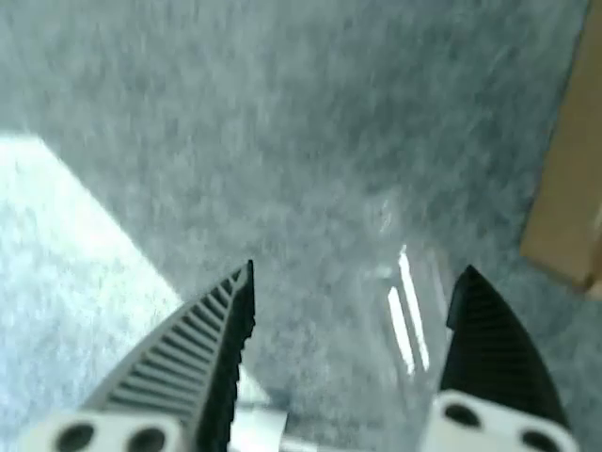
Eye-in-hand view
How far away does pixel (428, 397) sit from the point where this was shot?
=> 199 mm
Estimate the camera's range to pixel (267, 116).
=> 182 mm
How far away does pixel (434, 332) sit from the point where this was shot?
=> 192 mm
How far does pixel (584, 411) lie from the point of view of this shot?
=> 196 mm
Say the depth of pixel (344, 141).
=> 183 mm
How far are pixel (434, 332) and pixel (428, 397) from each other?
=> 33 mm
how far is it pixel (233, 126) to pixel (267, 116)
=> 15 mm
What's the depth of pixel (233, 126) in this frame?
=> 184 mm
